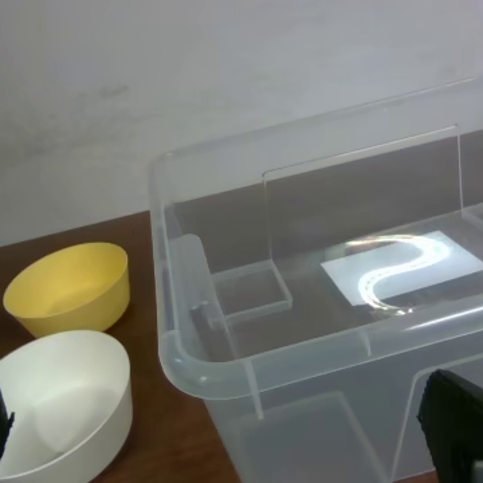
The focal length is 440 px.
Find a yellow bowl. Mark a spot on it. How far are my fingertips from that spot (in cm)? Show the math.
Where the fingertips would meet: at (215, 396), depth ≈ 9.5 cm
Yellow bowl: at (66, 294), depth ≈ 44.4 cm
Ahead = object depth − fingertip depth = 44.4 − 9.5 = 34.9 cm
Right of the fingertips ≈ -15.5 cm
Down from the fingertips ≈ 1.9 cm
Straight-line distance = √(ahead² + right² + down²) = √(34.9² + (-15.5)² + 1.9²) = 38.2 cm
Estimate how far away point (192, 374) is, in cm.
16.0
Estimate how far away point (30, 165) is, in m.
0.591
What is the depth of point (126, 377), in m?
0.297
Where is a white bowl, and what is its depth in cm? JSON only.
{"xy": [63, 376], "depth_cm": 33.9}
